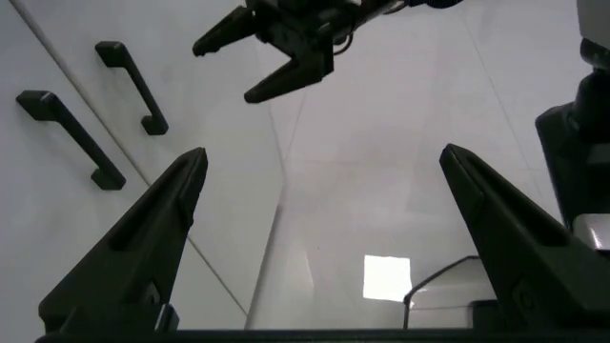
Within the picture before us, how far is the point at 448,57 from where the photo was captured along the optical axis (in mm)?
1322

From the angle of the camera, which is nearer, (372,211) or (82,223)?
(82,223)

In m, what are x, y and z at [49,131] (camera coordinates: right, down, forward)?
(-0.209, -0.037, 0.255)

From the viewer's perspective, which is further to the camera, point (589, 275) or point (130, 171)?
point (130, 171)

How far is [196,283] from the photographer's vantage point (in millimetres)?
466

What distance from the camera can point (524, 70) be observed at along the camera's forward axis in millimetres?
1180

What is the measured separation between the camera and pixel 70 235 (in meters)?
0.273

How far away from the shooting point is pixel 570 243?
80 mm

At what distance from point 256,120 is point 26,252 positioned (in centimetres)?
50.8

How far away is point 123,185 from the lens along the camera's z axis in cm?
30.4

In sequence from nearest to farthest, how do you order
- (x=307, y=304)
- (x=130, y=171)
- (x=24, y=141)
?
(x=24, y=141) → (x=130, y=171) → (x=307, y=304)

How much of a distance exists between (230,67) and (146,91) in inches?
10.69

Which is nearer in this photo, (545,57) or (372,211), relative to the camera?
(372,211)

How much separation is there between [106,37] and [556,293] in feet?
1.258

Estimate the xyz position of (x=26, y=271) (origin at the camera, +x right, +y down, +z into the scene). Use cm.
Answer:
(-21.3, 7.3, 24.0)

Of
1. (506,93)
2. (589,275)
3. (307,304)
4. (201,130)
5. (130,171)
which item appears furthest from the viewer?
(506,93)

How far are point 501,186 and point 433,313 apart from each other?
1.677 ft

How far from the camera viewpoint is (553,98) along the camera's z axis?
1062mm

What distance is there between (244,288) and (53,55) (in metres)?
0.509

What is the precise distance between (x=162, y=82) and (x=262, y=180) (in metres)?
0.378

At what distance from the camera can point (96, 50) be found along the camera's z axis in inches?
11.65

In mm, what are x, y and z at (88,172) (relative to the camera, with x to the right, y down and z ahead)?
(-201, -3, 291)

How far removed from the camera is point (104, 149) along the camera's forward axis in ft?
1.008
